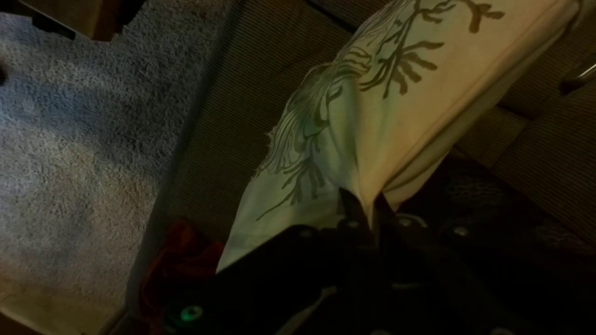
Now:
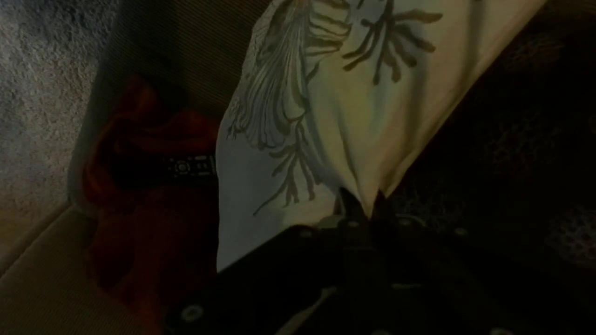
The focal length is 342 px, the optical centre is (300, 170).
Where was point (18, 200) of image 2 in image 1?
[84, 289]
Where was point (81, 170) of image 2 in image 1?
[138, 286]
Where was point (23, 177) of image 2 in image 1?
[89, 269]
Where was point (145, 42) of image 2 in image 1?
[187, 193]
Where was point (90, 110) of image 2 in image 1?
[146, 239]
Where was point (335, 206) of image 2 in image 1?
moved
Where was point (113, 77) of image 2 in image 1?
[163, 217]
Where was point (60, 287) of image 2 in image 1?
out of view
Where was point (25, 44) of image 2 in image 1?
[97, 166]
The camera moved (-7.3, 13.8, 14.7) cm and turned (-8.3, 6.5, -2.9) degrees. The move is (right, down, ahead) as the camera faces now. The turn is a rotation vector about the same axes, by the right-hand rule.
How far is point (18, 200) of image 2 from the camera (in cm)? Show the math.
Same point in image 1: (84, 289)
Lens distortion: small
With the camera's turn undone = (84, 289) rotated by (8.3, -6.5, 2.9) degrees = (30, 231)
Parallax in y = 231 - 200 = 31 px
Pixels from centre = 231 - 170 = 61 px
Depth = (focal length · move down - pixels from centre · move ahead) / parallax = (342 · 13.8 - 61 · 14.7) / 31 = (4719.6 - 896.7) / 31 = 3822.9 / 31 = 123.3 cm
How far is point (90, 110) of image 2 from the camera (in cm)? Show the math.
Same point in image 1: (146, 239)
Lens distortion: small
With the camera's turn undone = (146, 239) rotated by (8.3, -6.5, 2.9) degrees = (98, 182)
Parallax in y = 182 - 110 = 72 px
Pixels from centre = 182 - 170 = 12 px
Depth = (focal length · move down - pixels from centre · move ahead) / parallax = (342 · 13.8 - 12 · 14.7) / 72 = (4719.6 - 176.4) / 72 = 4543.2 / 72 = 63.1 cm
